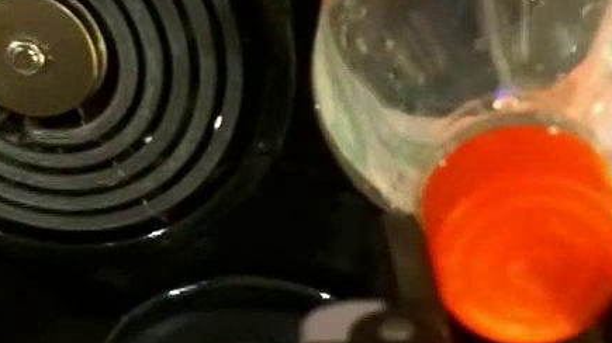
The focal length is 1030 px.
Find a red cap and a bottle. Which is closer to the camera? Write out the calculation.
Red cap: pixel (521, 210), depth ≈ 14.9 cm
Bottle: pixel (490, 23), depth ≈ 17.7 cm
Compare the depths: 14.9 < 17.7
Closer to the camera: red cap
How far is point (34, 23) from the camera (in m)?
0.441
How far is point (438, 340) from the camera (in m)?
0.127
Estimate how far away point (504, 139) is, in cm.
15.9
